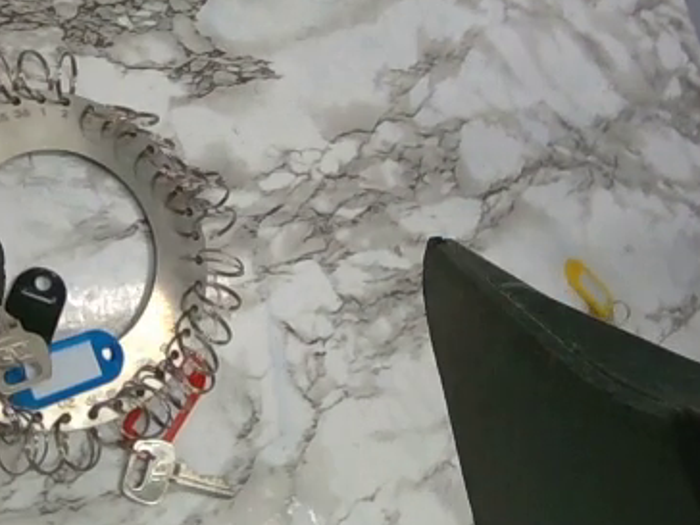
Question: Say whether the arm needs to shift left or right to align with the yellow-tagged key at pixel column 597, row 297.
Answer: right

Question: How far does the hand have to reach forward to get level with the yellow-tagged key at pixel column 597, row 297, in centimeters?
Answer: 17.7

